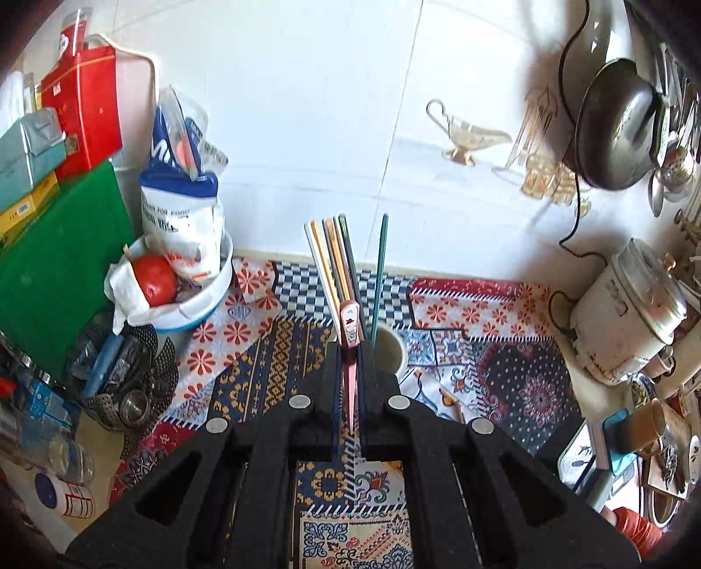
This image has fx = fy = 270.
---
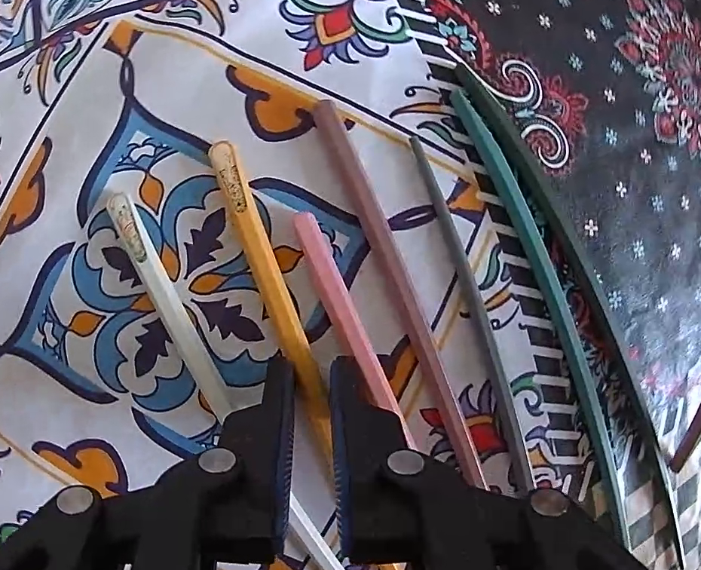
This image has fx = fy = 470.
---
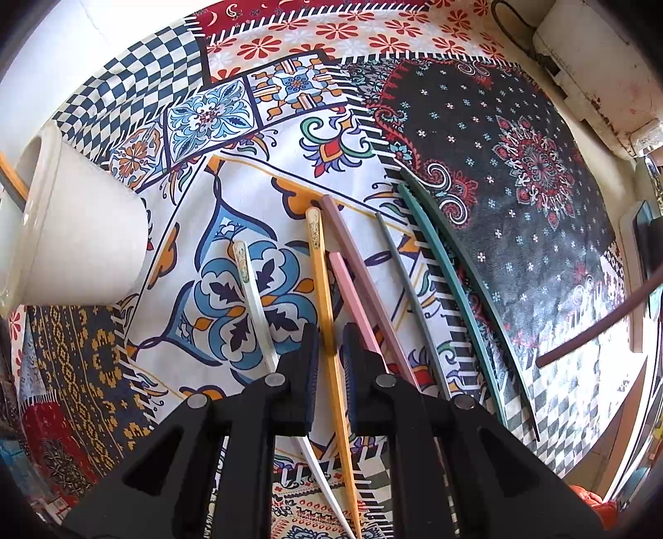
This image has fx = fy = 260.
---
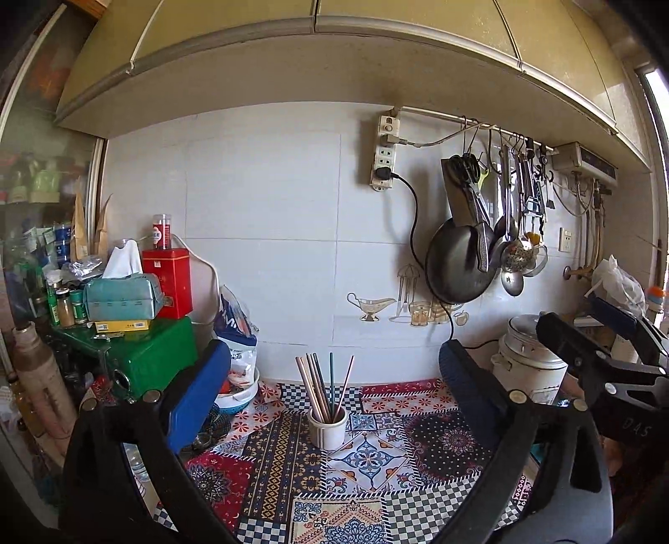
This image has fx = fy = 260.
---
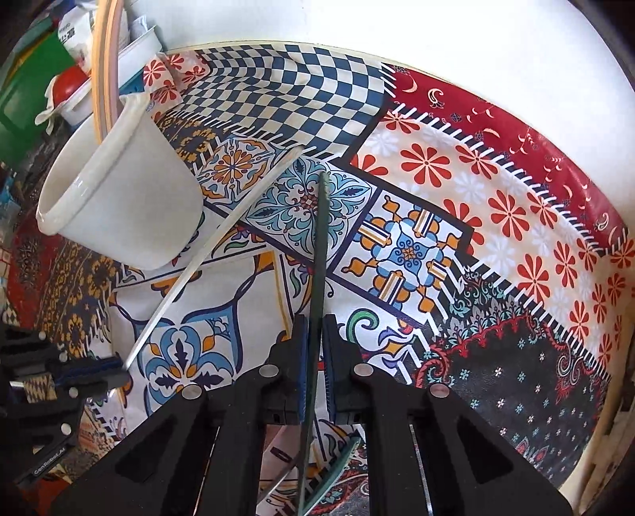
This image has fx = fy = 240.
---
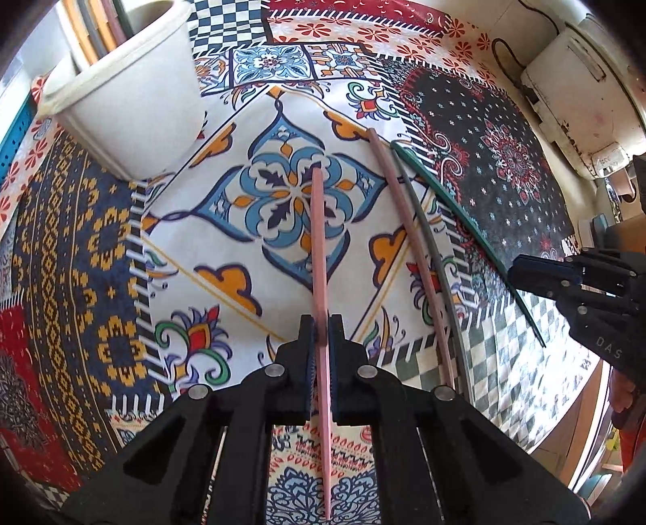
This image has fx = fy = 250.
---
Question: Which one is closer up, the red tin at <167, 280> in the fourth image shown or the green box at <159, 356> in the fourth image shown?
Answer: The green box

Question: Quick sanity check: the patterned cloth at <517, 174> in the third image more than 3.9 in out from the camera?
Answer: Yes

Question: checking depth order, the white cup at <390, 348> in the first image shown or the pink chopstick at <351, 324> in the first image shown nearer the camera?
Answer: The pink chopstick

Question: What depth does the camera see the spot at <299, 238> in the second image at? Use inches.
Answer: 5.2 in

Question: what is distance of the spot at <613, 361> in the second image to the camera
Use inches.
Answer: 5.6 in

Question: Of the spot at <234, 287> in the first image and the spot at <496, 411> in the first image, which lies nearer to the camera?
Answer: The spot at <496, 411> in the first image

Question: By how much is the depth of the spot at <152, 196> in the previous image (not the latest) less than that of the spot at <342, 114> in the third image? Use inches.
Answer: 1.5 in

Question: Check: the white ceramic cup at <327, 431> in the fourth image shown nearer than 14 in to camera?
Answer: No

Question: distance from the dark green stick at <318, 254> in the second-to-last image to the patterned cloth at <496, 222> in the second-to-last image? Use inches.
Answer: 5.0 in

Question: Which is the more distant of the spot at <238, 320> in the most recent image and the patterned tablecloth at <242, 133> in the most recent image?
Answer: The patterned tablecloth at <242, 133> in the most recent image

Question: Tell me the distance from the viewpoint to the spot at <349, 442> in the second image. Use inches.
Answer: 3.5 in

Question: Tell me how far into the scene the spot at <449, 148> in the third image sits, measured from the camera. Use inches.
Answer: 5.7 in

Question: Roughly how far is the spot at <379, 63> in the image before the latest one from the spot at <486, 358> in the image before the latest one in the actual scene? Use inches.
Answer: 8.3 in

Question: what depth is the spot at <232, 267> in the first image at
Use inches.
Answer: 15.7 in

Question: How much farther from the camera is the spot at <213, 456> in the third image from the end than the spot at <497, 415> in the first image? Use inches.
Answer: 3.3 in

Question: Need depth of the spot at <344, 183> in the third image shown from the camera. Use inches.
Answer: 5.5 in

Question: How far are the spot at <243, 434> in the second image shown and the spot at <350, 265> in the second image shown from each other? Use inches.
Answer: 2.4 in

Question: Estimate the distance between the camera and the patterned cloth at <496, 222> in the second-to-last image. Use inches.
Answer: 5.2 in

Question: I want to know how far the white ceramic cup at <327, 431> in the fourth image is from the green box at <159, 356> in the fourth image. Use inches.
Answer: 16.9 in

